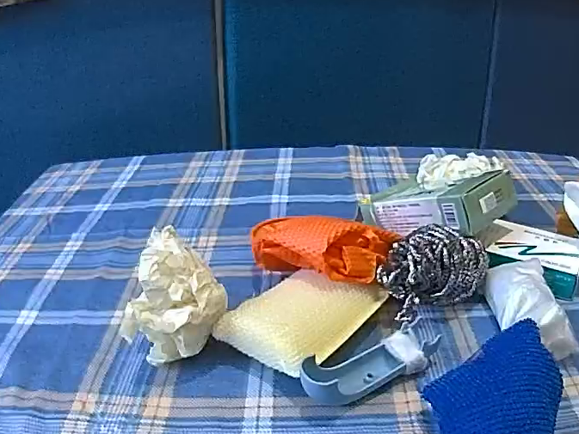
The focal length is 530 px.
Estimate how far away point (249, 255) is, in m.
0.344
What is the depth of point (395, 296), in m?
0.293
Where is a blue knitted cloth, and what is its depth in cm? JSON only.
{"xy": [494, 406], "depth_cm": 18.8}
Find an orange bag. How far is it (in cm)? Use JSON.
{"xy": [336, 247], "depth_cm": 27.1}
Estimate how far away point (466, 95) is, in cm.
84.3
